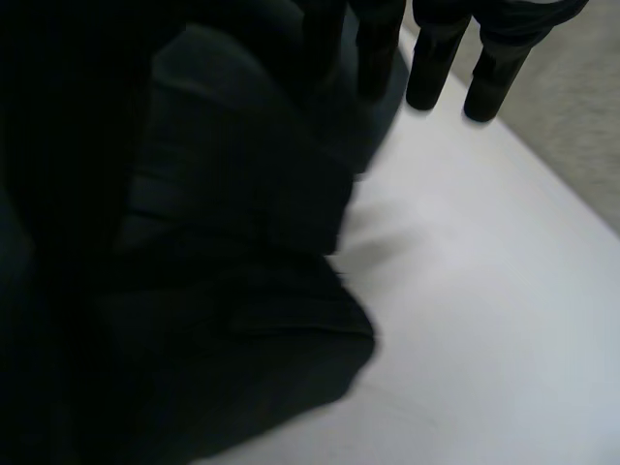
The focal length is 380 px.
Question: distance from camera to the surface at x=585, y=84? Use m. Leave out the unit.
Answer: 0.486

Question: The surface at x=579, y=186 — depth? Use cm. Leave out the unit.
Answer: 51.0

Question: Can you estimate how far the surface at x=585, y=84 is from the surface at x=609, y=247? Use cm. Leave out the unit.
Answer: 21.2

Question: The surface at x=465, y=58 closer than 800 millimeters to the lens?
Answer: yes

